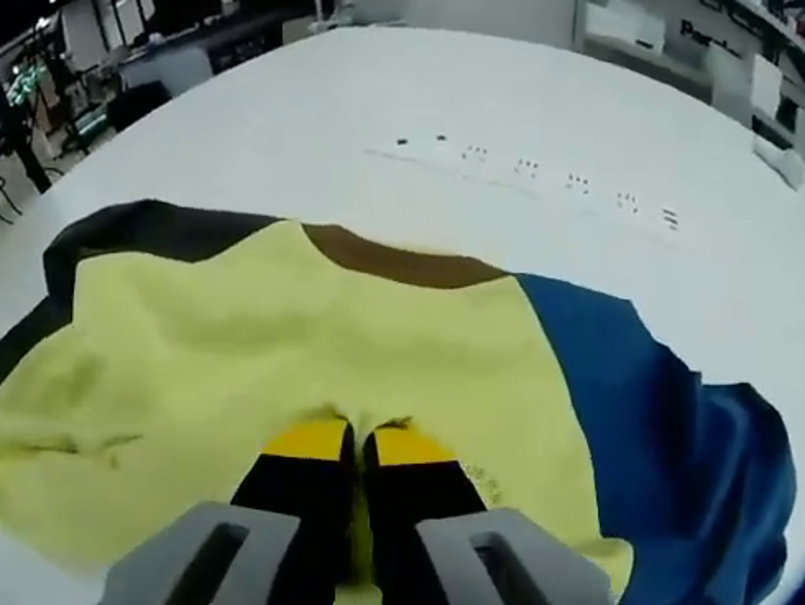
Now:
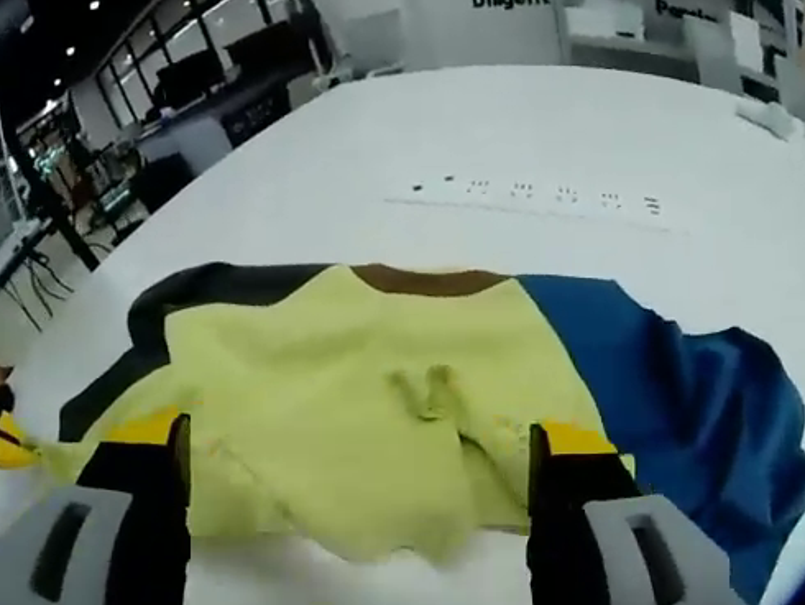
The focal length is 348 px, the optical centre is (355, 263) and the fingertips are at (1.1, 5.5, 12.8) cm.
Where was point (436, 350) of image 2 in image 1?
[402, 358]
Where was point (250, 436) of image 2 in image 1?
[153, 436]
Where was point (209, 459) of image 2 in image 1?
[97, 459]
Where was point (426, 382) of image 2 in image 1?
[383, 400]
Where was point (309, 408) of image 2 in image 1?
[227, 411]
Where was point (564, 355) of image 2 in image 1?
[562, 391]
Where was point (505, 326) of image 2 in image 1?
[493, 338]
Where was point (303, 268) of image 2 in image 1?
[247, 220]
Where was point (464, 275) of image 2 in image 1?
[448, 260]
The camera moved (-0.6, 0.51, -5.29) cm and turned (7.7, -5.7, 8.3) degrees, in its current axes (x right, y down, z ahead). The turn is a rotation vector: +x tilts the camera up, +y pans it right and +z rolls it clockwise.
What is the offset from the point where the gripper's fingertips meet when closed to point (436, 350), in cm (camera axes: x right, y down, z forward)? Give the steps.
Same point in image 1: (402, 358)
Lens distortion: small
Without the rotation = (402, 358) rotated by (-7.7, 5.7, -8.3) degrees = (459, 402)
Shift in y = 402 - 350 = 52 px
Pixels from centre = 402 - 263 = 139 px
Depth = (focal length × move down - pixels from centre × move ahead) / shift = (348 × 0.51 - 139 × (-5.29)) / 52 = (177.48 - (-735.31)) / 52 = 912.79 / 52 = 17.6 cm
Right of the camera ≈ 4.2 cm
Down from the camera ≈ 4.6 cm
From the fingertips = (right, down, depth) - fingertips = (4.2, 4.6, 17.6) - (1.1, 5.5, 12.8) = (3.1, -0.9, 4.8) cm
Would the fingertips close on that exact spot? no
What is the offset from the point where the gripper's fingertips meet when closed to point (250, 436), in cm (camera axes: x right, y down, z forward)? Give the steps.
Same point in image 1: (153, 436)
Lens distortion: too large to triangulate
Depth ≈ 17.2 cm
Right of the camera ≈ -5.9 cm
Down from the camera ≈ 9.7 cm
From the fingertips = (right, down, depth) - fingertips = (-5.9, 9.7, 17.2) - (1.1, 5.5, 12.8) = (-7.0, 4.2, 4.4) cm
Would the fingertips close on that exact spot? no
